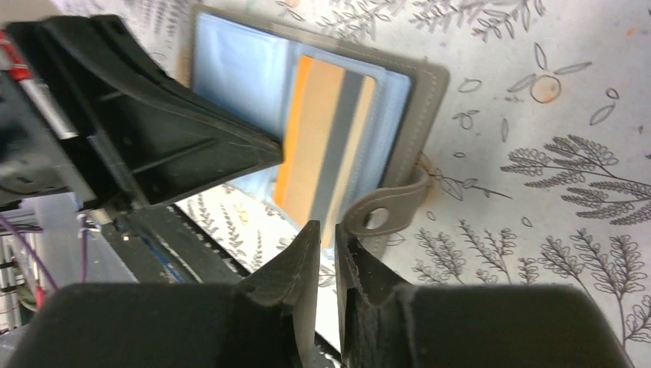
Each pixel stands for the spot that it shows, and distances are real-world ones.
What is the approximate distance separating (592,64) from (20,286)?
1.47 m

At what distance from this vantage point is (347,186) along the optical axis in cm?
16.2

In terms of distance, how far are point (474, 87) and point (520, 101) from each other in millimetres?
18

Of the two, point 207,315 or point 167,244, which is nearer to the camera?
point 207,315

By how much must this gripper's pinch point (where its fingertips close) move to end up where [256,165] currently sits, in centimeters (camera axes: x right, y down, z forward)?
(-4.0, -3.1, 3.7)

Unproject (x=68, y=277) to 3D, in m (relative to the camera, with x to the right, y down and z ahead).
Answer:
(-0.449, 0.156, 0.566)

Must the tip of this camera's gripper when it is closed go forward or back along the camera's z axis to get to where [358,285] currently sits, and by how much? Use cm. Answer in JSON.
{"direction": "back", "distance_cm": 7.2}

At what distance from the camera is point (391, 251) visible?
164mm

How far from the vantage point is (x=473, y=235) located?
13.8 cm

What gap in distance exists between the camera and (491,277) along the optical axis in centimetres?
13.6

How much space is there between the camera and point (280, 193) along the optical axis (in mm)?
194

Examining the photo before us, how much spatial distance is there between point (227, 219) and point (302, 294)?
0.17 m

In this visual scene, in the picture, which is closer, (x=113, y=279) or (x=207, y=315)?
(x=207, y=315)

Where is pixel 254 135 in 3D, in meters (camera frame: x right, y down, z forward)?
(-0.040, -0.028, 0.179)

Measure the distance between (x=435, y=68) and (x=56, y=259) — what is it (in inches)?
29.00

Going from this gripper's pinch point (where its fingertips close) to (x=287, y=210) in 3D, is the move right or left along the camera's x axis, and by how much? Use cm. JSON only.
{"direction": "left", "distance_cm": 2.3}

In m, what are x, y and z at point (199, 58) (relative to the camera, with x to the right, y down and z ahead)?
(-0.078, -0.079, 0.201)

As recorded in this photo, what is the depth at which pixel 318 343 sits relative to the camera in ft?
0.68

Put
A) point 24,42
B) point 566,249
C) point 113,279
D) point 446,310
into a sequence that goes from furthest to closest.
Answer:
point 113,279
point 24,42
point 566,249
point 446,310

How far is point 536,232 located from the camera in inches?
4.87

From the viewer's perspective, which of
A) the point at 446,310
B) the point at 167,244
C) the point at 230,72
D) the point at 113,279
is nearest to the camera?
the point at 446,310

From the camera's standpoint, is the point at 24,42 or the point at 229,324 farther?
the point at 24,42

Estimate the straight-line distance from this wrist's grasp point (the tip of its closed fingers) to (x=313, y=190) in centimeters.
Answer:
3.2

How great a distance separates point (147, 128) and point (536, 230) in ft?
0.61

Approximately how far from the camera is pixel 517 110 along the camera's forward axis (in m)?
0.12

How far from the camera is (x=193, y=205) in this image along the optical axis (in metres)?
0.27

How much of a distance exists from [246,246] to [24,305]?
130.8 centimetres
